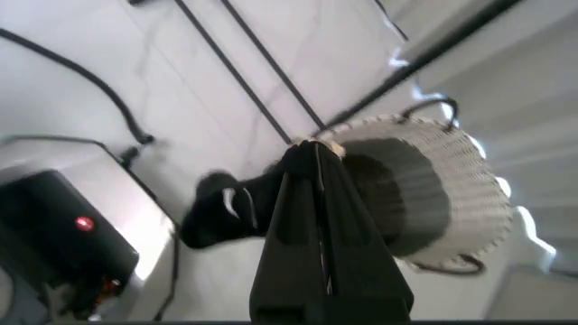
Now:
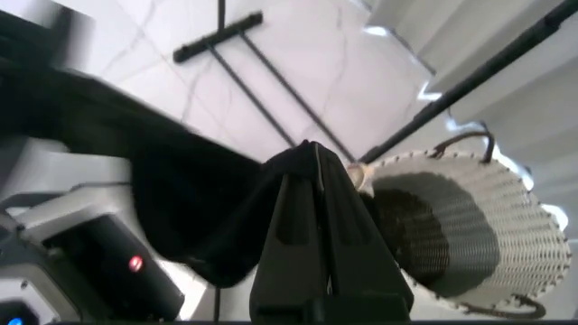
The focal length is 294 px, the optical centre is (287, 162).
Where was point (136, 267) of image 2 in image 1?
[86, 227]
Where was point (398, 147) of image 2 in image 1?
[365, 110]
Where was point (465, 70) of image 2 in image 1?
[437, 37]
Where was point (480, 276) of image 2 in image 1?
[431, 238]
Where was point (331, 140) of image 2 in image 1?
[300, 102]
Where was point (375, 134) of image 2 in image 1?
[344, 97]
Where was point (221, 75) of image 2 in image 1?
[183, 23]
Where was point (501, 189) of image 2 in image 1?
[459, 157]
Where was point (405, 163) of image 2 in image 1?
[372, 128]
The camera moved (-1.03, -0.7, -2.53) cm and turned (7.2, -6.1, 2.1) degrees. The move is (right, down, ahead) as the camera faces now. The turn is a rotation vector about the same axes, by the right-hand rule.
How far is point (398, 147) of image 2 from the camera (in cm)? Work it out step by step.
Same point in image 1: (365, 110)
Lens distortion: small
Without the rotation = (365, 110) rotated by (-7.2, 6.1, -2.1) degrees = (397, 143)
Shift in y = 143 - 147 = -4 px, too small to triangulate
Depth: about 117.0 cm
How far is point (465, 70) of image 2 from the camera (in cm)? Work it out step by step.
Same point in image 1: (437, 37)
Lens distortion: small
Without the rotation = (437, 37) rotated by (-7.2, 6.1, -2.1) degrees = (466, 67)
Shift in y = 67 - 70 = -3 px, too small to triangulate
Depth: about 113.0 cm
